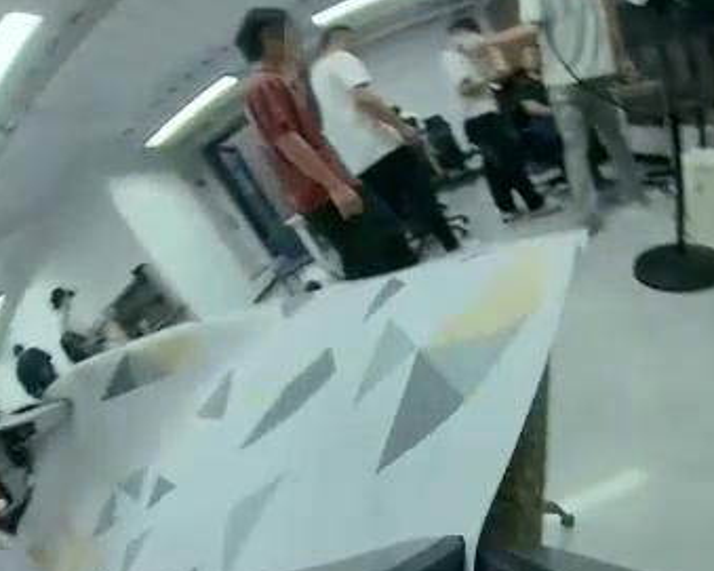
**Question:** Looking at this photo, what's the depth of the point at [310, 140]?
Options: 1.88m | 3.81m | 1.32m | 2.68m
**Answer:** 1.32m

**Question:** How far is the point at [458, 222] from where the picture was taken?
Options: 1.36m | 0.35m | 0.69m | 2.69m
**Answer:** 2.69m

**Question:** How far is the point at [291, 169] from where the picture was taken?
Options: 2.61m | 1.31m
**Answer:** 1.31m

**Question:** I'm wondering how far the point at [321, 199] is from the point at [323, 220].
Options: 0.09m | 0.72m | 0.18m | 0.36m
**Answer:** 0.09m

